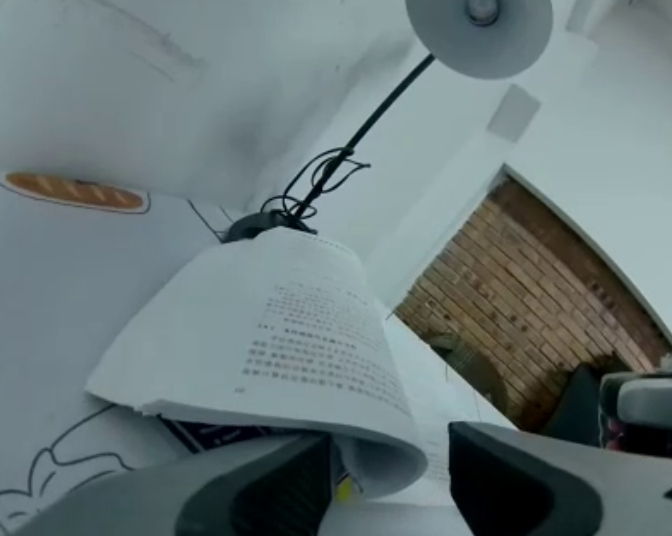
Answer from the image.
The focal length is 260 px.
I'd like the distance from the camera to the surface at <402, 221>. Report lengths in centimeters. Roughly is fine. 108 cm
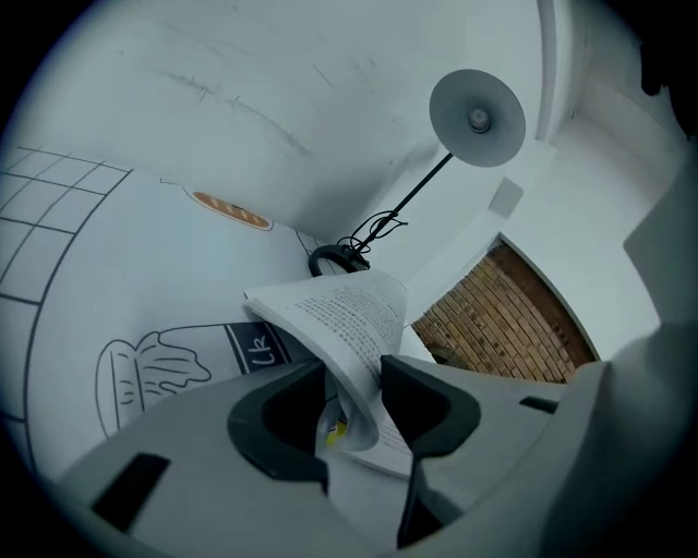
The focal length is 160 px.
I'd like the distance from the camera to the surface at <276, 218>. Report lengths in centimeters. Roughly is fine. 30 cm
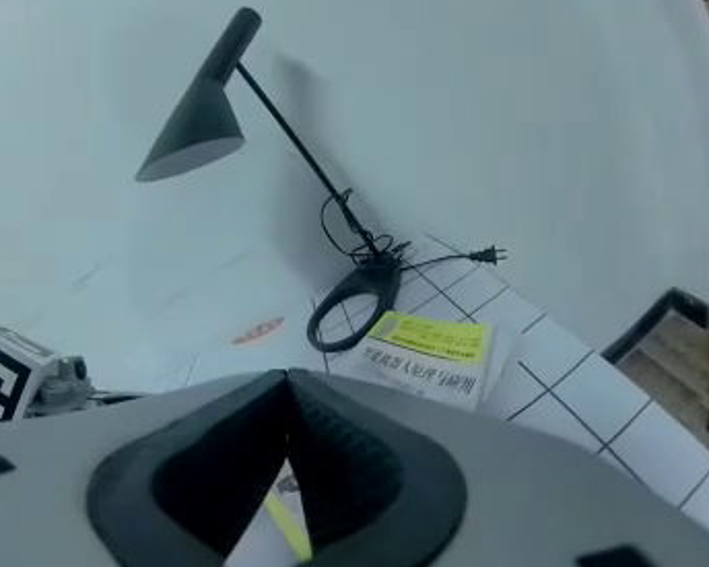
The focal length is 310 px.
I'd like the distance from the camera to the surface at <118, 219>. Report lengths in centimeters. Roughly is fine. 52 cm
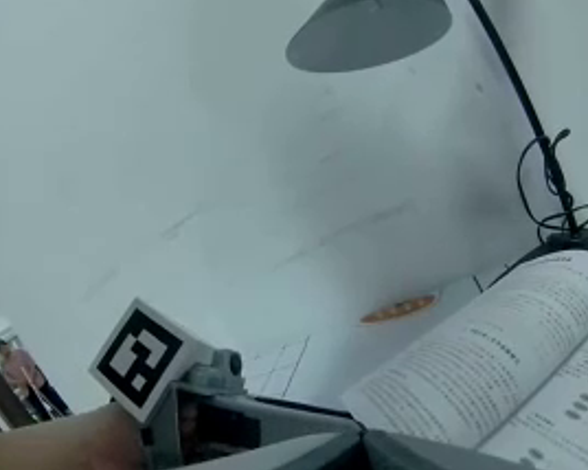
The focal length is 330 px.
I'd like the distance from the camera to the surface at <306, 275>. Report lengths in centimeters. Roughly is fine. 57 cm
